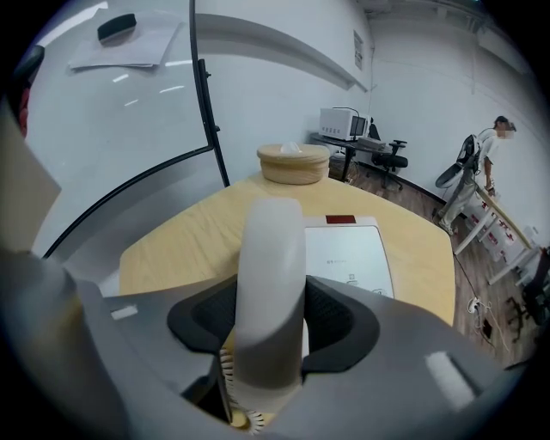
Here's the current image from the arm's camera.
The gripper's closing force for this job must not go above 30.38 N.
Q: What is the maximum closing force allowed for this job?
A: The closing force may be at most 30.38 N.
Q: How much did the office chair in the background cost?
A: I can't tell the chair's price from a photo.
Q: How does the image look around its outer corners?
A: Dark, with fisheye distortion.
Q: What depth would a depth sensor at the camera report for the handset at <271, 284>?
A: Close to 7.9 cm.
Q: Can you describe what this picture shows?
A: A gripper holds a curved white object over a light wooden table in a white-walled room, with a whiteboard on the left and a person standing in the background on the right.
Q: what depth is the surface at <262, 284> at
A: It's about 7.8 cm away.
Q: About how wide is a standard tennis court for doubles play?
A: About 11 metres.
